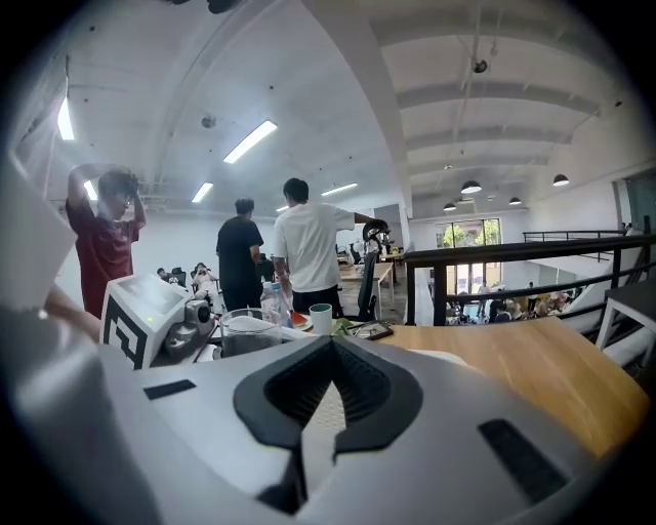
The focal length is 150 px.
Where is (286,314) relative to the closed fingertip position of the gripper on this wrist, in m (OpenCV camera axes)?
(-0.153, 0.139, 0.419)

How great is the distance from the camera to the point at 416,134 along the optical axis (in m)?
2.930

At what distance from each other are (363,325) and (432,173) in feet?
19.317

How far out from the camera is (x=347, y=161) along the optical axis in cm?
421.1

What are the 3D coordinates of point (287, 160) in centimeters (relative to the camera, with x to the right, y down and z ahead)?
(-122.3, -277.9, 380.3)

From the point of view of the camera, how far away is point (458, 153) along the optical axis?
322.0 cm

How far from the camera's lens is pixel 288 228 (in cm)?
111.4

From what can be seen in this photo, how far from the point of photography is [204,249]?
410.7 cm

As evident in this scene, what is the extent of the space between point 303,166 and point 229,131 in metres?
2.384

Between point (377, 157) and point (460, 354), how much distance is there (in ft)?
16.687

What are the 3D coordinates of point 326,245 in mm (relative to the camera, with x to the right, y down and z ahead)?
(-38, -111, 1165)

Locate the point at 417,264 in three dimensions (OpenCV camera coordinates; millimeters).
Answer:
(426, 18, 711)

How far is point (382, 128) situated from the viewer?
114.7cm

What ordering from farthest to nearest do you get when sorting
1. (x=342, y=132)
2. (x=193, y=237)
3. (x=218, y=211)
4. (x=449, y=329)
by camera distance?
(x=218, y=211), (x=193, y=237), (x=342, y=132), (x=449, y=329)

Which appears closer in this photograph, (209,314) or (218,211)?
(209,314)

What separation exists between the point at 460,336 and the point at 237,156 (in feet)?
10.672

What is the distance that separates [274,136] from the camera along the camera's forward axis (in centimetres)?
277.8

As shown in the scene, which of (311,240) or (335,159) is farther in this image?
(335,159)

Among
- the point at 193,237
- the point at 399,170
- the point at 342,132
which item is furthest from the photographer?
the point at 193,237

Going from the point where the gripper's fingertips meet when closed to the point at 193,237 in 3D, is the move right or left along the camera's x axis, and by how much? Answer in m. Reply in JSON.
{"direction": "left", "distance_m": 4.220}

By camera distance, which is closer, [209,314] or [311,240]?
[209,314]

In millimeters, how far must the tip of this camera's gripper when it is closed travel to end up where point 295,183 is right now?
1267

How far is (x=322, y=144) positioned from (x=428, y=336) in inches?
168.70

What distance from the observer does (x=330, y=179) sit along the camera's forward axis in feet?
17.393

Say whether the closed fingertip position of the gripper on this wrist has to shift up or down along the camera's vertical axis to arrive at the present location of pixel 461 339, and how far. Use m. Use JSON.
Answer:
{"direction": "down", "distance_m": 0.203}

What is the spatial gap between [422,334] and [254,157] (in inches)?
185.57

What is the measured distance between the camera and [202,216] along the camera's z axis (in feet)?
13.338
